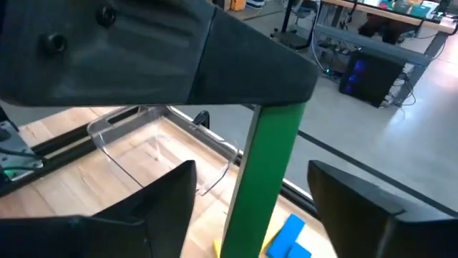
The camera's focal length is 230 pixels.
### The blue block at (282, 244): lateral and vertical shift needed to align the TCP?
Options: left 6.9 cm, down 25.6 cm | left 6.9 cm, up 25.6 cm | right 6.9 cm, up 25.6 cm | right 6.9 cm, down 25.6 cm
right 6.9 cm, down 25.6 cm

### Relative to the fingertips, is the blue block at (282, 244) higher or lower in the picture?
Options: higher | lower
lower

